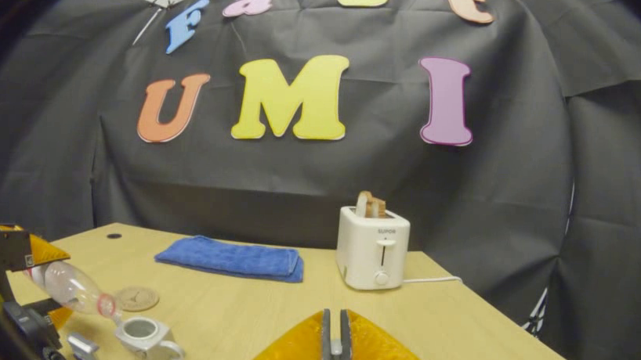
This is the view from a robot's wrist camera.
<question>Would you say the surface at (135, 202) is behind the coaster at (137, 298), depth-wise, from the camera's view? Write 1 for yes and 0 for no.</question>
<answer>1</answer>
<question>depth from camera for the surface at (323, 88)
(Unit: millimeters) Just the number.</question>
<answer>737</answer>
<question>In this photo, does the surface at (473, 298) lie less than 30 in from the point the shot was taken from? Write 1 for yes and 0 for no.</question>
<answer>1</answer>
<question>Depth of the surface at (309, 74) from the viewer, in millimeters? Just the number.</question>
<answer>747</answer>
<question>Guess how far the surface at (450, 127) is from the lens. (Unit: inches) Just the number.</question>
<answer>25.0</answer>
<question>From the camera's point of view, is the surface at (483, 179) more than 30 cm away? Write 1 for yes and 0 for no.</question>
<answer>1</answer>
